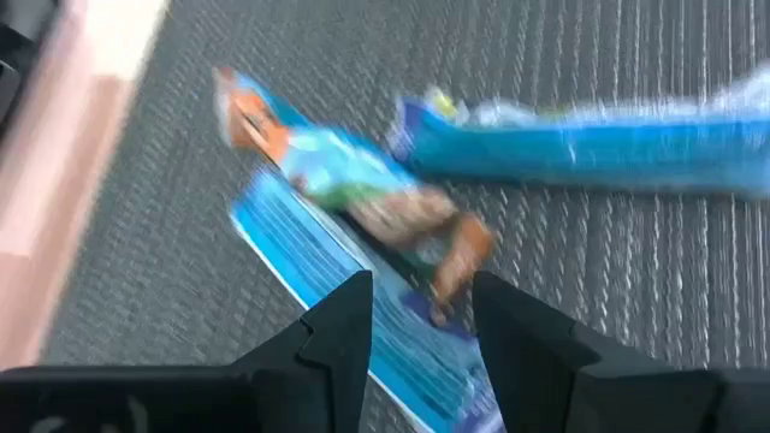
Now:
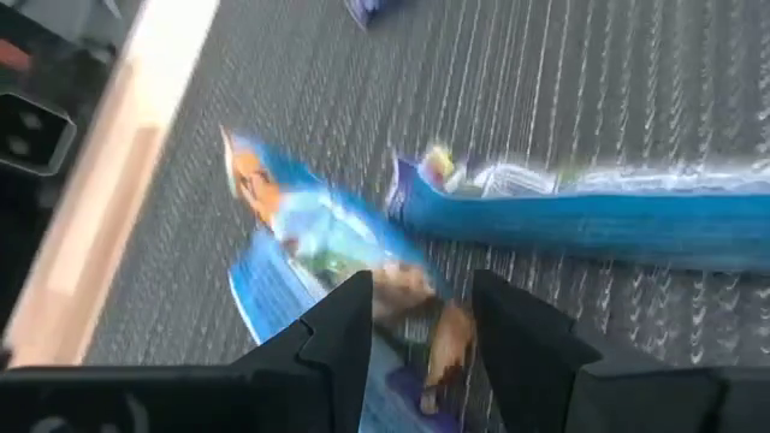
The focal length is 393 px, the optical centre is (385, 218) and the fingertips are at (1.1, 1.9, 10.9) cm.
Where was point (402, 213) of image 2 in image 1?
[410, 151]
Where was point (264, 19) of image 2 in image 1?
out of view
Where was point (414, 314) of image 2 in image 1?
[428, 236]
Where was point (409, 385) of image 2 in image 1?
[420, 306]
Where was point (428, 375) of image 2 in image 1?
[436, 294]
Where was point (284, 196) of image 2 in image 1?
[292, 136]
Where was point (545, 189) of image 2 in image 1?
[544, 121]
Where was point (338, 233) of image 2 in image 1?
[352, 169]
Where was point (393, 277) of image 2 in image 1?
[414, 202]
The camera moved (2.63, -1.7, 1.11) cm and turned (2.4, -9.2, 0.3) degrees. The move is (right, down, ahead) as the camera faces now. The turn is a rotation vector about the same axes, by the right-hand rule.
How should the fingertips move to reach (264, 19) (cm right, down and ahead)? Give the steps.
In image 1: out of view, so can't triangulate
Depth ≈ 22.8 cm
Right of the camera ≈ -7.1 cm
Down from the camera ≈ -11.7 cm
From the fingertips = (right, down, depth) - fingertips = (-7.1, -11.7, 22.8) - (1.1, 1.9, 10.9) = (-8.2, -13.6, 11.9) cm
Is that point where the fingertips would close? no
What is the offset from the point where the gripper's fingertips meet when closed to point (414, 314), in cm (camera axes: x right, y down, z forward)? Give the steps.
In image 1: (428, 236)
Lens distortion: small
Without the rotation = (428, 236) rotated by (-2.4, 9.2, -0.3) degrees = (494, 253)
Shift in x = 494 - 414 = 80 px
Pixels from centre = 494 - 385 = 109 px
Depth = (focal length × move right - pixels from centre × move ahead) / shift = (393 × 2.63 - 109 × 1.11) / 80 = (1033.59 - 120.99) / 80 = 912.6 / 80 = 11.4 cm
Right of the camera = (x - centre x) × depth / focal length = (414 - 385) × 11.4 / 393 = 0.8 cm
Down from the camera = (y - centre y) × depth / focal length = (314 - 218) × 11.4 / 393 = 2.8 cm
From the fingertips = (right, down, depth) - fingertips = (0.8, 2.8, 11.4) - (1.1, 1.9, 10.9) = (-0.3, 0.9, 0.5) cm
Is that point where the fingertips would close? maybe
